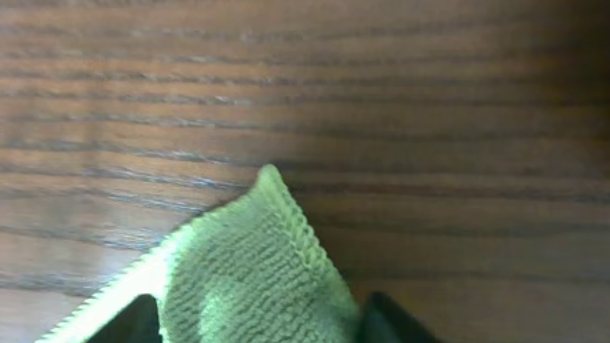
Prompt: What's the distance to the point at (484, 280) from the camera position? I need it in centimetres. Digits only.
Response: 10.5

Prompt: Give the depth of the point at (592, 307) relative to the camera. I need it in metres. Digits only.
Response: 0.104

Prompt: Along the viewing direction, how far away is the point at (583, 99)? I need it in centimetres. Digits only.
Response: 10.3

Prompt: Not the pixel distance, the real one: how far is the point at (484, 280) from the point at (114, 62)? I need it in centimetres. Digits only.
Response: 10.4

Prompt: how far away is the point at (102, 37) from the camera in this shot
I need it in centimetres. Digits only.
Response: 11.1

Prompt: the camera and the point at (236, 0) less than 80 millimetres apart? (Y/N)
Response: N

